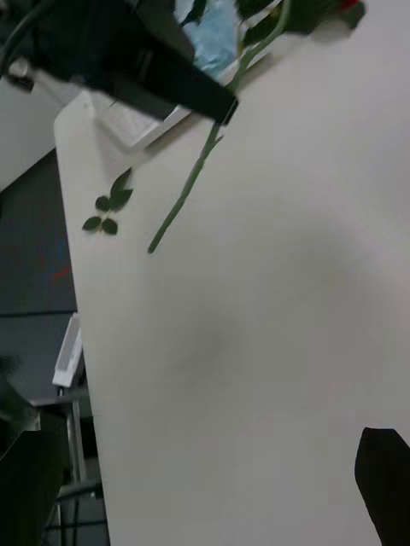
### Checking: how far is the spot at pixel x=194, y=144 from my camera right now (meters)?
0.615

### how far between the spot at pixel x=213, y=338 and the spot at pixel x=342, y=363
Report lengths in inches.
6.2

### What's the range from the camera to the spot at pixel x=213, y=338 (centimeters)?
43.7

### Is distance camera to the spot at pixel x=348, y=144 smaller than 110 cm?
Yes.

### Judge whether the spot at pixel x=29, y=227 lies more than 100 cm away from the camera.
Yes.

